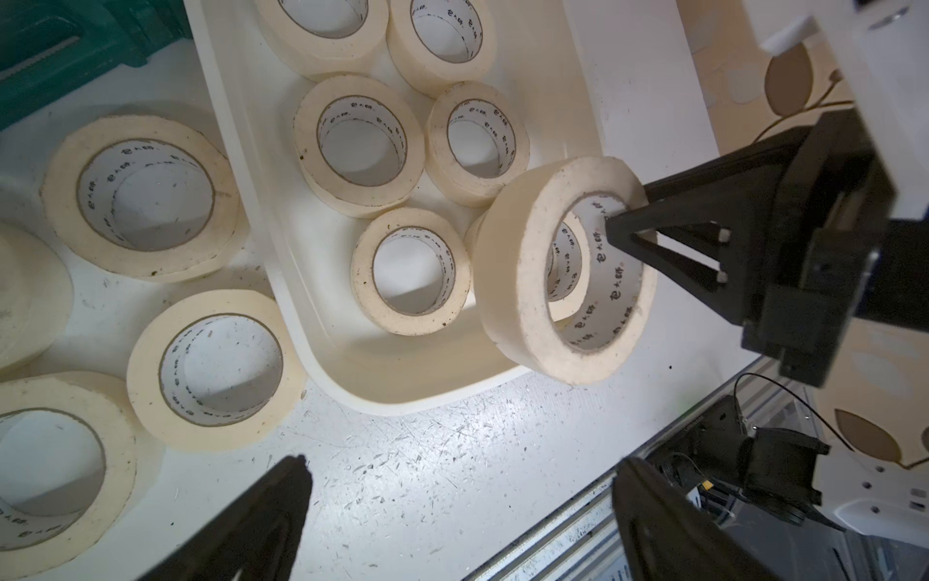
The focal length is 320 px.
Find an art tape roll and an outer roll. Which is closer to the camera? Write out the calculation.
Art tape roll: at (591, 186), depth ~ 16.4 cm
Outer roll: at (475, 103), depth ~ 35.0 cm
Compare the depths: 16.4 < 35.0
Closer to the camera: art tape roll
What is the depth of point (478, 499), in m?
0.349
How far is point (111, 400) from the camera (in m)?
0.223
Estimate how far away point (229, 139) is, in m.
0.212
